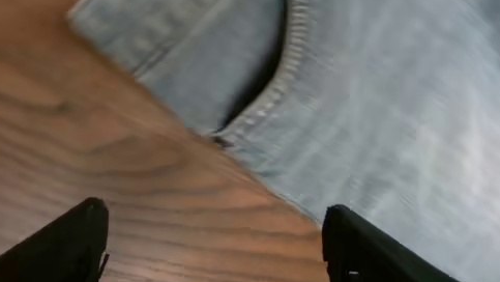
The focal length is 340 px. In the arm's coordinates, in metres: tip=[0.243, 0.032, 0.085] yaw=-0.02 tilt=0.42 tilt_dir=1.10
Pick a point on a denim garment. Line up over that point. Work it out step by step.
Denim garment: at (379, 4)
Going straight down, the gripper lands at: (183, 145)
Error right in the image ≈ 0.118 m
Error up in the image ≈ 0.083 m
Image right, in the arm's axes = (cos(yaw), sin(yaw)) = (cos(-0.02), sin(-0.02)) = (1.000, -0.020)
Image up, in the arm's axes = (-sin(yaw), cos(yaw)) = (0.020, 1.000)
Move = error right · image right + error up · image up = 0.118 · (1.000, -0.020) + 0.083 · (0.020, 1.000) = (0.120, 0.081) m
Goal = tip + move = (0.243, 0.032) + (0.120, 0.081) = (0.363, 0.113) m
Distance to move = √(0.120² + 0.081²) = 0.145 m
Already lined up (within 0.02 m)? 0.145 ≥ 0.02, so no
